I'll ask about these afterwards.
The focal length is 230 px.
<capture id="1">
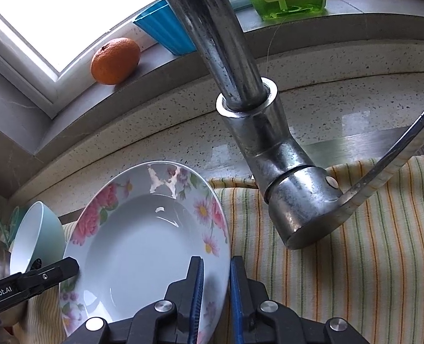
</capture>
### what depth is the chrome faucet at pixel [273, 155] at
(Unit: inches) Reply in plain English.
Roughly 5.0 in.

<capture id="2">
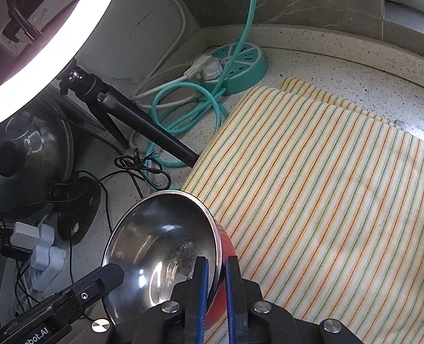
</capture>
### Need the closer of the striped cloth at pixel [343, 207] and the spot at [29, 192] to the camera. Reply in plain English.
The striped cloth at pixel [343, 207].

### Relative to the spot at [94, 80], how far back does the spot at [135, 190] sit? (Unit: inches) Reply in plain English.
Roughly 4.7 in.

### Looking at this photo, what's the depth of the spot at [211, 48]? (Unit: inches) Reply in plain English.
Somewhere near 17.3 in.

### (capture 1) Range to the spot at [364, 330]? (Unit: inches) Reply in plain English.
Its depth is about 3.2 in.

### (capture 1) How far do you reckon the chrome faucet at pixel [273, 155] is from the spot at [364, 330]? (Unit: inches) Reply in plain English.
Looks like 4.6 in.

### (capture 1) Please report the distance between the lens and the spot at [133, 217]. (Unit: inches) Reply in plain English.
That's 7.6 in.

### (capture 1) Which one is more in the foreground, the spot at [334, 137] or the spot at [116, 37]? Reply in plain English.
The spot at [334, 137], I think.

